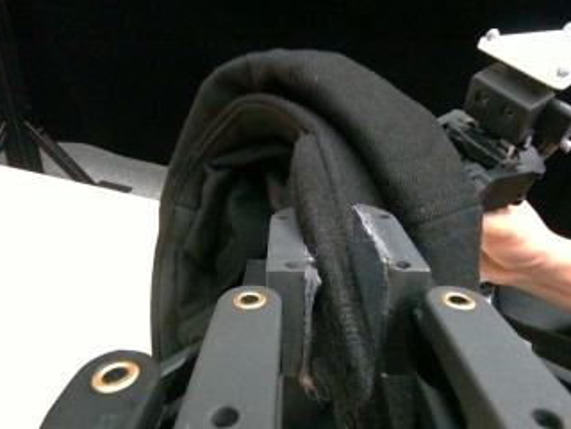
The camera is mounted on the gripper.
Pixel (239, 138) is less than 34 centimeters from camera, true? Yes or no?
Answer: yes
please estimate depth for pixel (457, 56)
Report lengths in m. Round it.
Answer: 1.11 meters
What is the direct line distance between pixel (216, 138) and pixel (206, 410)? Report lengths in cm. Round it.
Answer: 14 centimeters
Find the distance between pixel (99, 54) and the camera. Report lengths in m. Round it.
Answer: 1.29 meters
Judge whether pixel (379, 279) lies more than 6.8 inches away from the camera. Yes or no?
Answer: no
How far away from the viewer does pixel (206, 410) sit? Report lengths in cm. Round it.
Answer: 5 centimeters
